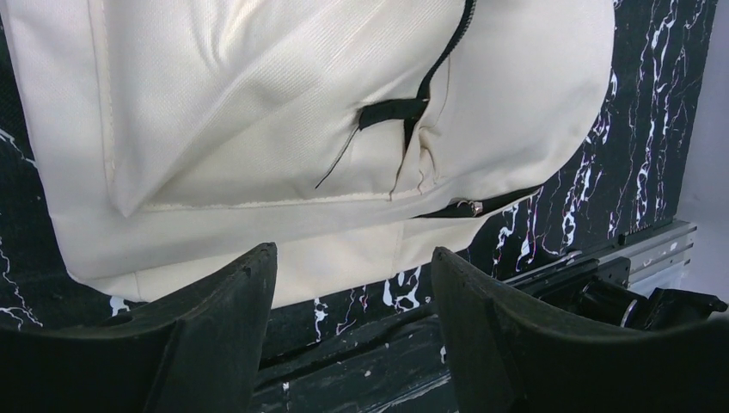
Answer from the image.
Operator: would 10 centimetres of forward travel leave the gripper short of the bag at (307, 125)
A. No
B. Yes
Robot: A
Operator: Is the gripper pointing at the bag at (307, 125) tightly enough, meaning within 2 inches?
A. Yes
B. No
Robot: A
